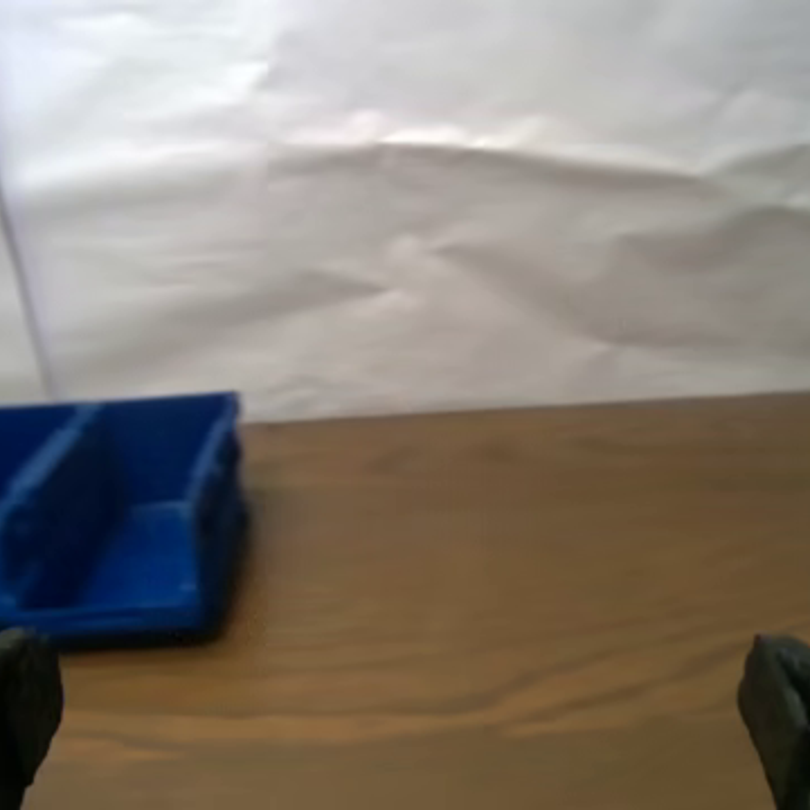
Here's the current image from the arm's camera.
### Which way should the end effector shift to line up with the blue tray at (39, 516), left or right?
left

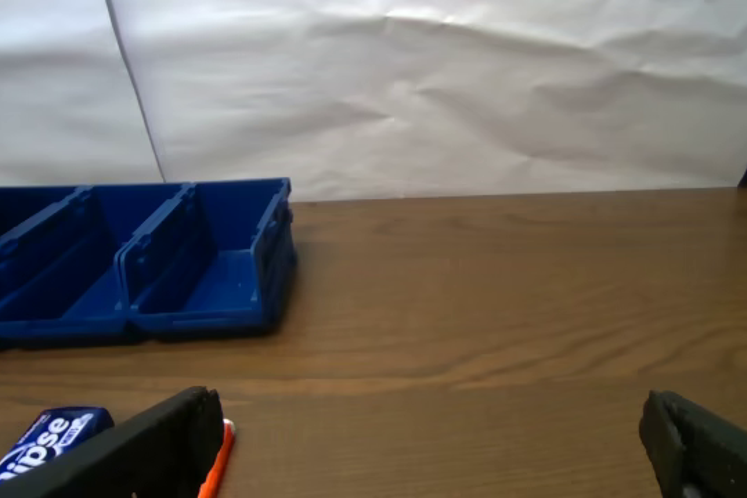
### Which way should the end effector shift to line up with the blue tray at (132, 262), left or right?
left

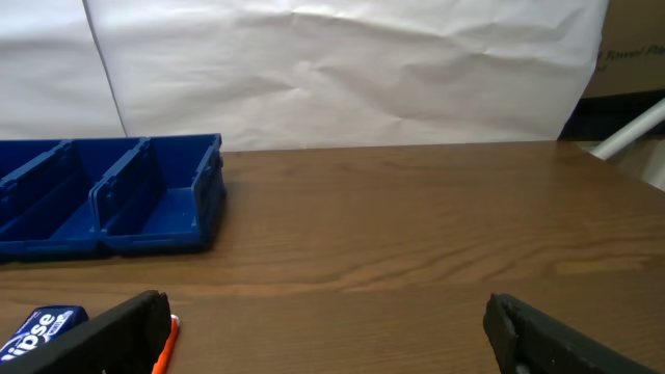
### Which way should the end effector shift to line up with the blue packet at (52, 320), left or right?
left

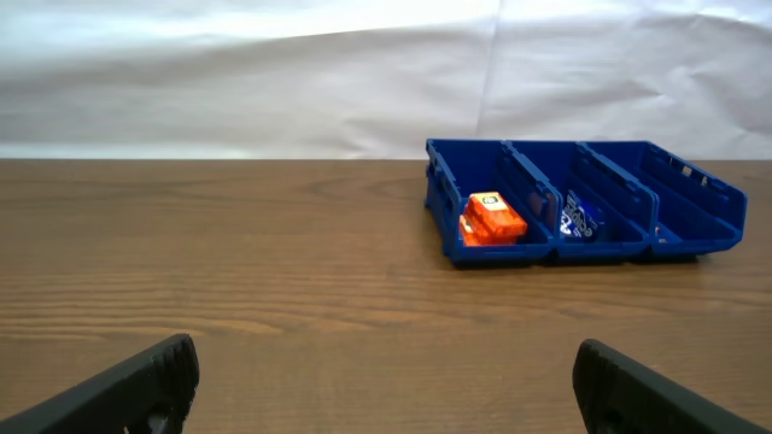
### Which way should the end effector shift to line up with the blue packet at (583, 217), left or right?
right

